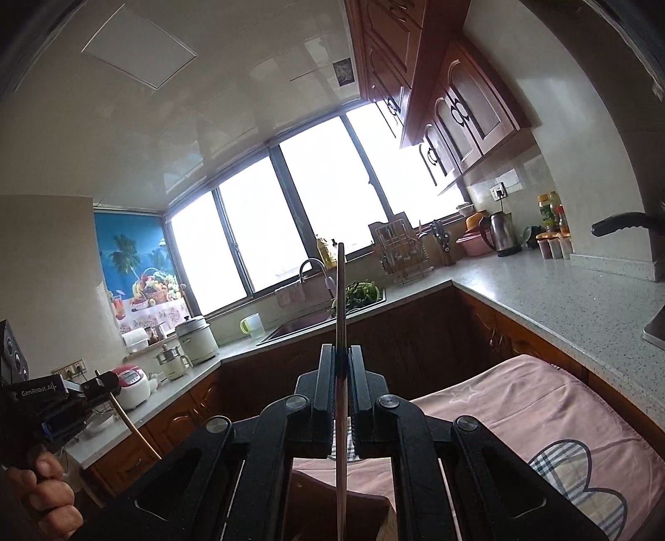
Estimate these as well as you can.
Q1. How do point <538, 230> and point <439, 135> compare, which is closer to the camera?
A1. point <538, 230>

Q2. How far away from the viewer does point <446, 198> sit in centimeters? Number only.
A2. 182

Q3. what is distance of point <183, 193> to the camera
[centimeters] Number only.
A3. 213

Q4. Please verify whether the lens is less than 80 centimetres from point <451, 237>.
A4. Nope

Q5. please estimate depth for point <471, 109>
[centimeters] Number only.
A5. 73

